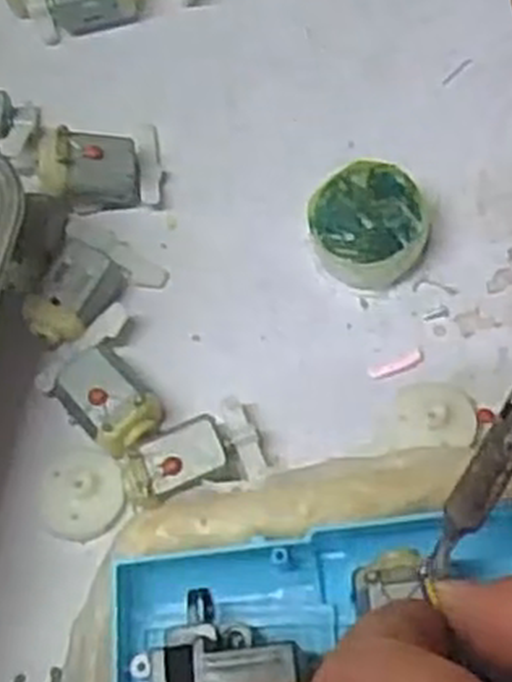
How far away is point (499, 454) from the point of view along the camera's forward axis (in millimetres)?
199

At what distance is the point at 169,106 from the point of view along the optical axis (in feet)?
1.058

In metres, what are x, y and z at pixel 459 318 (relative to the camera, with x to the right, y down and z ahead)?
(0.057, -0.006, 0.287)

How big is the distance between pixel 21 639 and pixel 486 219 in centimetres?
16.9

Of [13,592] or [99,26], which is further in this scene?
[99,26]

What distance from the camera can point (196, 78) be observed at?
32.9 cm

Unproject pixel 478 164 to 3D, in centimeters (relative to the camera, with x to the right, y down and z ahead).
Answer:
(6.7, -5.3, 30.3)

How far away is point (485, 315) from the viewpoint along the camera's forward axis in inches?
11.28

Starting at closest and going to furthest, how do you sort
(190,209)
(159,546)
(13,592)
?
(159,546) → (13,592) → (190,209)

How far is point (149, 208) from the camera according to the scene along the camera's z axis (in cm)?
30.8

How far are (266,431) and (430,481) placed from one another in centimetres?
6.2

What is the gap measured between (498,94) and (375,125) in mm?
39

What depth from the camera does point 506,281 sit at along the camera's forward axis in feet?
0.947

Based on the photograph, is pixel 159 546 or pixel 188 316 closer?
pixel 159 546

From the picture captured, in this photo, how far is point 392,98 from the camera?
31.7cm

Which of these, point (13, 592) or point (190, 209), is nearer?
point (13, 592)

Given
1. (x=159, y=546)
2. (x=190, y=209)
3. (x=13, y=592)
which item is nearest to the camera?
(x=159, y=546)

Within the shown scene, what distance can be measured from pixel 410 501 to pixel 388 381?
0.192 feet

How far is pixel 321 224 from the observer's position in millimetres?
284

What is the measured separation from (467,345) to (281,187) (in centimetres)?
7.4

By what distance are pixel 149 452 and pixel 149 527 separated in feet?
0.102

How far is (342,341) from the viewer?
28.9 centimetres

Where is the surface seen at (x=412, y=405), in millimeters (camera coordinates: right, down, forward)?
(42, 17, 275)
